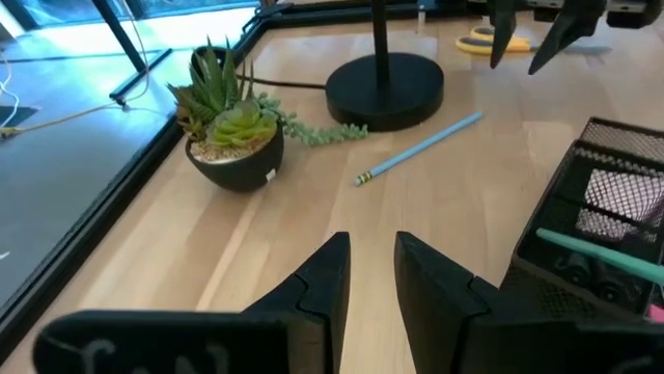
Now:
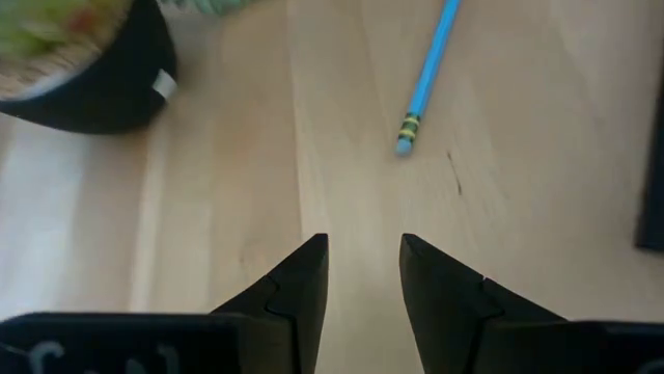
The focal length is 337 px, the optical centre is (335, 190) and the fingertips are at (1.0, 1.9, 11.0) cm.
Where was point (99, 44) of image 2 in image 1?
[253, 150]
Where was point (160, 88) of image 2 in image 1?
[268, 176]
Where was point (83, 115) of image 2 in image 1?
[228, 178]
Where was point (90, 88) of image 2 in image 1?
[240, 167]
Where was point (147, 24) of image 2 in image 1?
[276, 146]
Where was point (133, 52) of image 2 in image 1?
[265, 157]
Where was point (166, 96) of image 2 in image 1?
[268, 180]
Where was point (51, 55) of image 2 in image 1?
[232, 149]
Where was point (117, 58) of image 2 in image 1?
[258, 158]
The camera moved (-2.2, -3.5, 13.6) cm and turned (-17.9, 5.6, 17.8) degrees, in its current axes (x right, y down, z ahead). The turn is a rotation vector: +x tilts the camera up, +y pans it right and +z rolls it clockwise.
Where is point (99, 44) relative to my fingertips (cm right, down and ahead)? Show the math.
Match in image 1: (253, 150)
Lens distortion: small
Without the rotation = (253, 150) rotated by (17.9, -5.6, -17.8) degrees = (182, 71)
Parallax in x = 182 - 99 = 83 px
Pixels from centre = 182 - 335 = -153 px
Depth = (focal length * move right - pixels from centre * move ahead) / parallax = (337 * (-2.2) - (-153) * 13.6) / 83 = (-741.4 - (-2080.8)) / 83 = 1339.4 / 83 = 16.1 cm
Right of the camera ~ -11.4 cm
Down from the camera ~ -7.1 cm
From the fingertips = (right, down, depth) - fingertips = (-11.4, -7.1, 16.1) - (1.0, 1.9, 11.0) = (-12.4, -9.0, 5.1) cm
Between the fingers? no
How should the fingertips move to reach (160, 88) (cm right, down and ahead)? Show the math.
Match in image 1: (268, 176)
Lens distortion: small
Without the rotation = (268, 176) rotated by (17.9, -5.6, -17.8) degrees = (210, 95)
Parallax in x = 210 - 160 = 50 px
Pixels from centre = 210 - 335 = -125 px
Depth = (focal length * move right - pixels from centre * move ahead) / parallax = (337 * (-2.2) - (-125) * 13.6) / 50 = (-741.4 - (-1700)) / 50 = 958.6 / 50 = 19.2 cm
Right of the camera = (x - centre x) * depth / focal length = (160 - 335) * 19.2 / 337 = -10.0 cm
Down from the camera = (y - centre y) * depth / focal length = (88 - 190) * 19.2 / 337 = -5.8 cm
From the fingertips = (right, down, depth) - fingertips = (-10.0, -5.8, 19.2) - (1.0, 1.9, 11.0) = (-11.0, -7.7, 8.2) cm
Between the fingers? no
